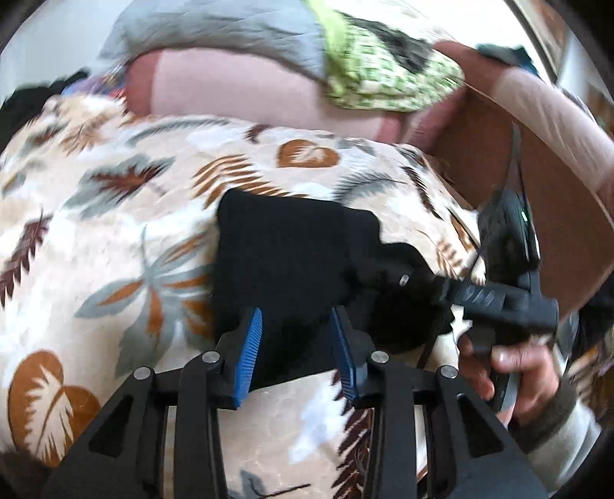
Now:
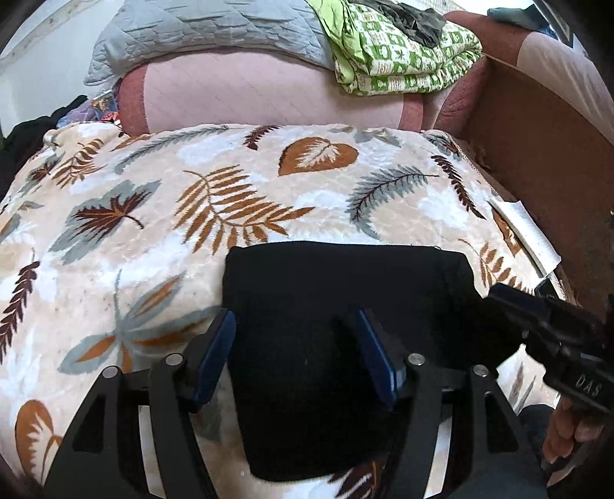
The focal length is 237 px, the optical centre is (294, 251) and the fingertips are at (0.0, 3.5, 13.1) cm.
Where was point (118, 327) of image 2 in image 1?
[145, 273]
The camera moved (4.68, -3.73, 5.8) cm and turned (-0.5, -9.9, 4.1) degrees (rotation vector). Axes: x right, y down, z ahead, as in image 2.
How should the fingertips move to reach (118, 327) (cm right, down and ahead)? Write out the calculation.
Match in image 1: (145, 273)
Lens distortion: too large to triangulate
Depth ≈ 14.9 cm
Right of the camera ≈ -14.8 cm
Down from the camera ≈ 6.4 cm
From the fingertips = (right, down, depth) - fingertips = (-14.8, 6.4, 14.9) - (0.0, 3.5, 13.1) = (-14.8, 2.9, 1.8) cm
Between the fingers? no
